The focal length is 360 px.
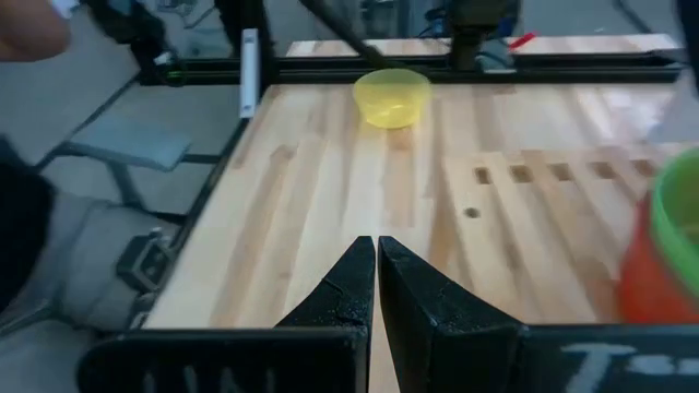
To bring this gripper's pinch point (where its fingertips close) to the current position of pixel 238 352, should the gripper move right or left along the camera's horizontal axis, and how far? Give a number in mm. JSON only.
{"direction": "left", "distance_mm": 21}

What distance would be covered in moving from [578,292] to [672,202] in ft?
0.191

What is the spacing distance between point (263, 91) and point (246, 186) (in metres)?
0.264

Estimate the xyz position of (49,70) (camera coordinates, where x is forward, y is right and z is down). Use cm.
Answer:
(274.5, -231.4, -96.9)

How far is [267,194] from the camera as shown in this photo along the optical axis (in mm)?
487

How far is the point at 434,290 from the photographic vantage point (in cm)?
7.2

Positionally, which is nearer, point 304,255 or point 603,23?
point 304,255

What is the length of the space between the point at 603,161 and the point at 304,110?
47.9cm

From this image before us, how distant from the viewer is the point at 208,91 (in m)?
0.727

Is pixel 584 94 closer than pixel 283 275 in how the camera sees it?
No

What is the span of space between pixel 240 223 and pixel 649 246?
0.403 metres

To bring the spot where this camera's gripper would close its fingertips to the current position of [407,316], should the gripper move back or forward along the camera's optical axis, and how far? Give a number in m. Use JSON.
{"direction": "back", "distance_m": 0.034}

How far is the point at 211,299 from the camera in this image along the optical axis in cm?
38.0

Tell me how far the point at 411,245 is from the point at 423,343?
1.141 feet

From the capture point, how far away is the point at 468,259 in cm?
20.0

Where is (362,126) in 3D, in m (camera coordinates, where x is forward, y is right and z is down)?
(0.581, 0.023, -0.112)

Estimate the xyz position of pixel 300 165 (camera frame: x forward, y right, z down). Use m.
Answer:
(0.525, -0.069, -0.044)

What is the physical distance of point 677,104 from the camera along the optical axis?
1.411ft

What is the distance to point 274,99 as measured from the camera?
2.189 feet

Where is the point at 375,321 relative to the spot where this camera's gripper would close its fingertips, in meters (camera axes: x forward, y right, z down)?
(0.241, 0.016, 0.105)

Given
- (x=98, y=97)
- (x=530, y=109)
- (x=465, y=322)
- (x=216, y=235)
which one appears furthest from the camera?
(x=98, y=97)

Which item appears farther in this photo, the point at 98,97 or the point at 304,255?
the point at 98,97

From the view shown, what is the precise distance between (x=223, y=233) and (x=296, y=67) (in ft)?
1.363

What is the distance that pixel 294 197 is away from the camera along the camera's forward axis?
0.479 metres

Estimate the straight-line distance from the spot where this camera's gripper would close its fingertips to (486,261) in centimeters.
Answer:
11.1

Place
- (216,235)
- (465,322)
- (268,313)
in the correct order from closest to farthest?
(465,322), (268,313), (216,235)

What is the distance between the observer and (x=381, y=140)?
550 millimetres
